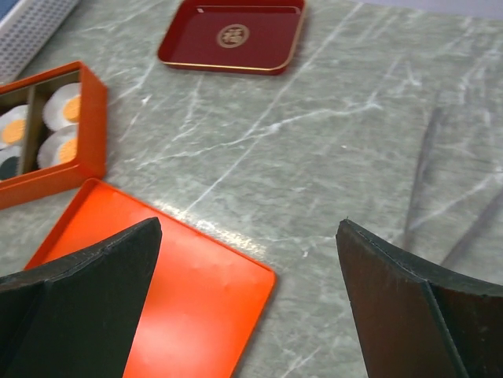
To bring the small red tray at (208, 293) over to the orange box at (34, 183), does the robot need to move it down or up in the image?
up
As seen in the picture, which way should the gripper move horizontally to close the gap between itself and the small red tray at (208, 293)?
left
Keeping the camera still, which direction would the orange box at (34, 183) have to move to be centred left-to-right in the image? Answer left or right.
right
